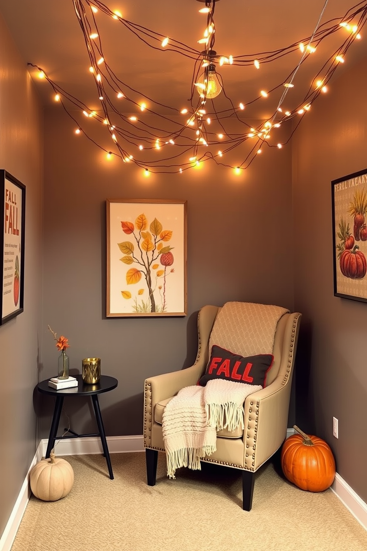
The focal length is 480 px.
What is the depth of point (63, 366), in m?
3.150
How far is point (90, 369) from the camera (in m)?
3.154
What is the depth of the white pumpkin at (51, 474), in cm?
273.8
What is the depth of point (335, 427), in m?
2.930
